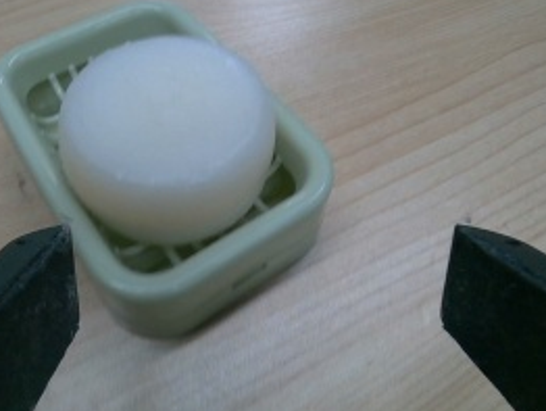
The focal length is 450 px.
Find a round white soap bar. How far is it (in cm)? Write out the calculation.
Pixel: (167, 111)
Edges: (61, 139), (274, 139)
Size in pixels = 274 - 61 = 213 px
Real size ~ 6.2 cm
Depth = focal length * real size / size in pixels = 450 * 6.2 / 213 = 13.1 cm
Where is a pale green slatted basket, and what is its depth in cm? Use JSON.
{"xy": [167, 284], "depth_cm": 12.4}
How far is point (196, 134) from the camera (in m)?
0.128
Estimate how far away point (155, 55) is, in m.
0.142
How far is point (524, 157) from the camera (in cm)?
18.7
